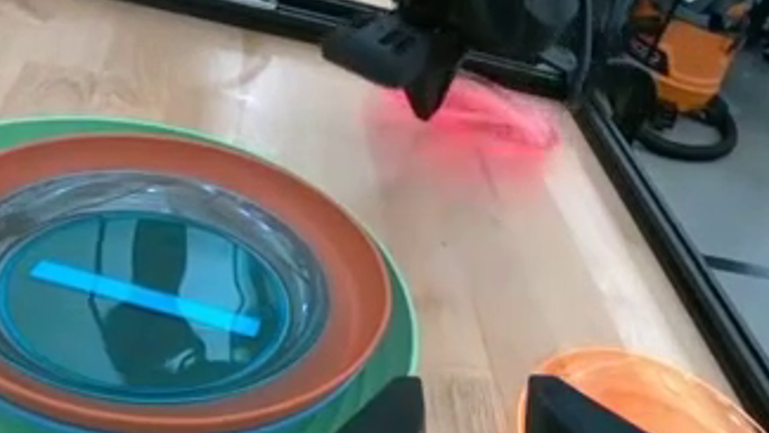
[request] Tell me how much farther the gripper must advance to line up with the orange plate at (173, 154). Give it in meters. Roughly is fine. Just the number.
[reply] 0.29
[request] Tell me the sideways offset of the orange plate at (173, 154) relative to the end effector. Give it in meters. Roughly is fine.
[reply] left by 0.12
